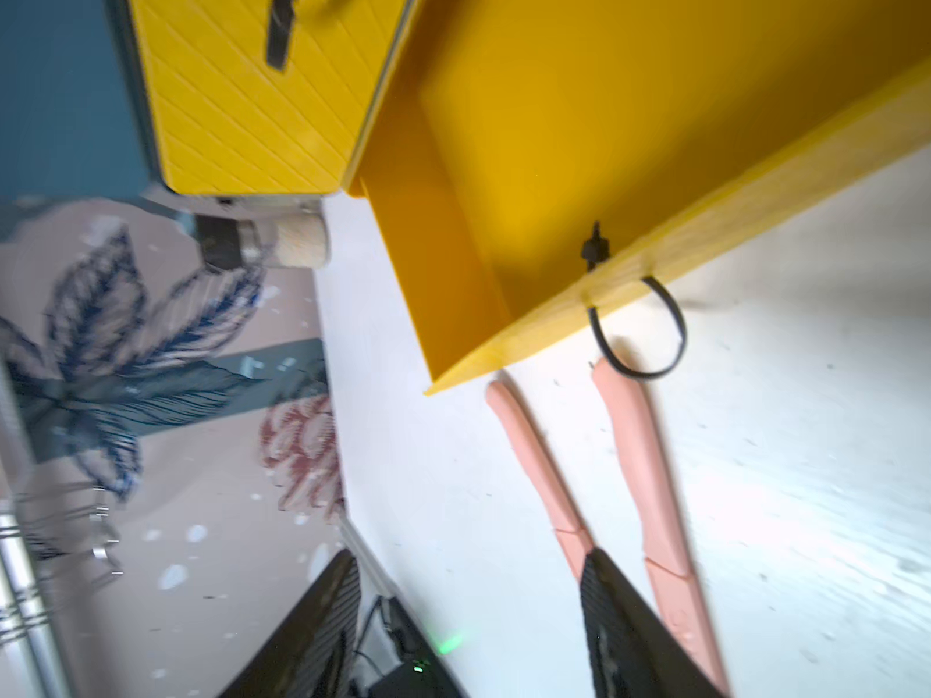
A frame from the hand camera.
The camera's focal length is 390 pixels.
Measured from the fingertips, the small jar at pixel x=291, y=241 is four hundred thirty-three millimetres away.
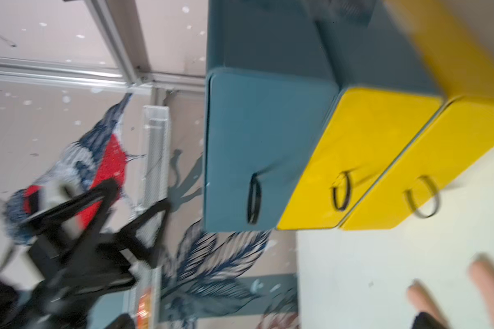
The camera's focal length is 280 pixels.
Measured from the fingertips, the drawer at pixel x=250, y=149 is one hundred eleven millimetres away.
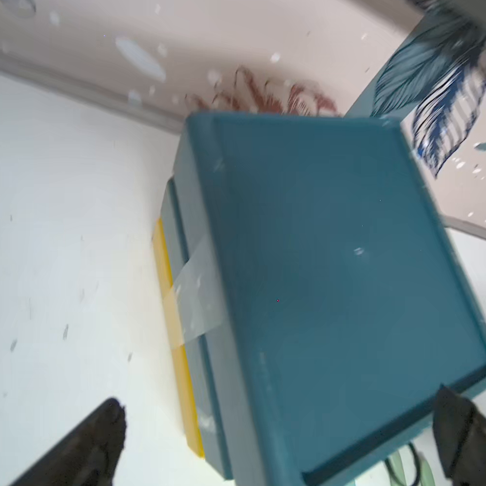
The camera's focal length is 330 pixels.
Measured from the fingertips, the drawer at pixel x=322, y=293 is one hundred one millimetres away.
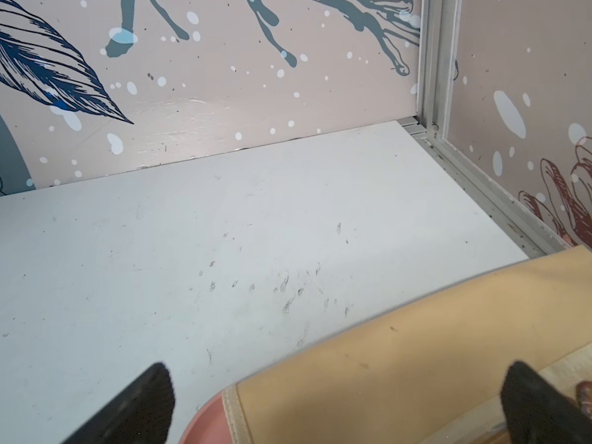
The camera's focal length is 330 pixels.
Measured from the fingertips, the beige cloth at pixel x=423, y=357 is one hundred twenty millimetres away.
